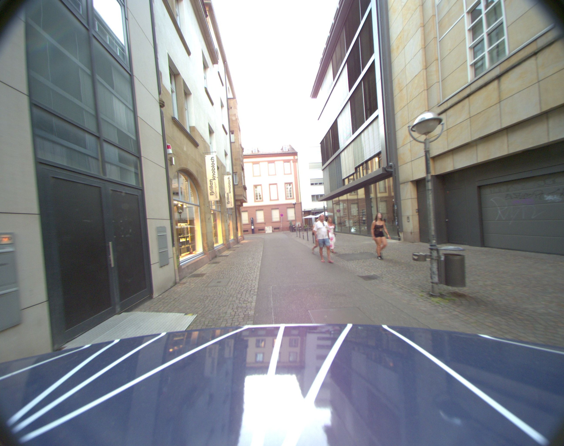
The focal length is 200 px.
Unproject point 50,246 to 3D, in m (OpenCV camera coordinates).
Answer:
(-2.84, 0.26, 2.41)

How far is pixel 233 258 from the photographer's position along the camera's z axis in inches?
397

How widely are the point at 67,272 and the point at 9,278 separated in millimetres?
664

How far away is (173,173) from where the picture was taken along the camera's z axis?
618 cm

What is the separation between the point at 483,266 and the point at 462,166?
12.7 ft

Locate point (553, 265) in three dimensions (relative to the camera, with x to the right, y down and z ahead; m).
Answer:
(7.08, 1.05, 5.19)

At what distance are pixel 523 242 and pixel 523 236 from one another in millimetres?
188

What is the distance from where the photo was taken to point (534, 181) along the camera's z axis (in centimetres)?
589

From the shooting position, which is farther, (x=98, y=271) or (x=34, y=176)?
(x=98, y=271)

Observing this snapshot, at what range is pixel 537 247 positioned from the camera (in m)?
5.97

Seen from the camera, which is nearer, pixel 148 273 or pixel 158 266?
pixel 148 273

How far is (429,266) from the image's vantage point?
371 cm

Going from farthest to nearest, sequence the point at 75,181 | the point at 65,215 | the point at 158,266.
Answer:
1. the point at 158,266
2. the point at 75,181
3. the point at 65,215

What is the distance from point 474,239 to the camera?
25.0 ft

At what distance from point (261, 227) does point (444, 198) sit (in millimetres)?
28038

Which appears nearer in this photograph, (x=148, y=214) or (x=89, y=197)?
(x=89, y=197)

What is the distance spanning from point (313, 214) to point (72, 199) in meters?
33.6

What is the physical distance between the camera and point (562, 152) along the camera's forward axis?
518cm

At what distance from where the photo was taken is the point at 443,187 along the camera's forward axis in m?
8.66

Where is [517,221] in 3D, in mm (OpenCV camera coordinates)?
(7516, -109, 6351)

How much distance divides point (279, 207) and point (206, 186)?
25652 millimetres

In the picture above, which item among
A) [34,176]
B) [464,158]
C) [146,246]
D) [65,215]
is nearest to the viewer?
[34,176]

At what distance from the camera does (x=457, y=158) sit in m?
7.64
